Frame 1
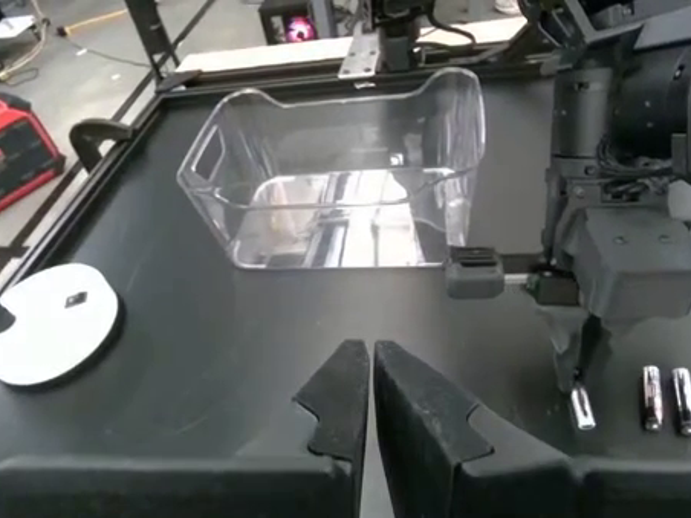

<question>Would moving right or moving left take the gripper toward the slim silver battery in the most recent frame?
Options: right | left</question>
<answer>right</answer>
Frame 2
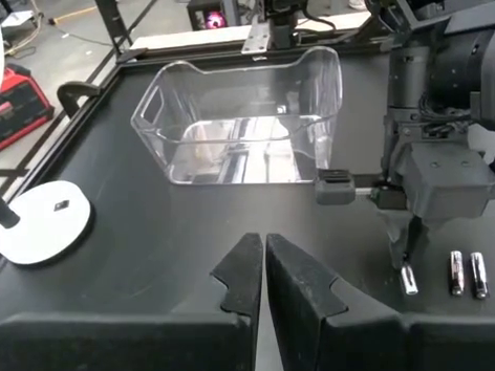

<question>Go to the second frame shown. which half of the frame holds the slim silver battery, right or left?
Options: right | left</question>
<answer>right</answer>
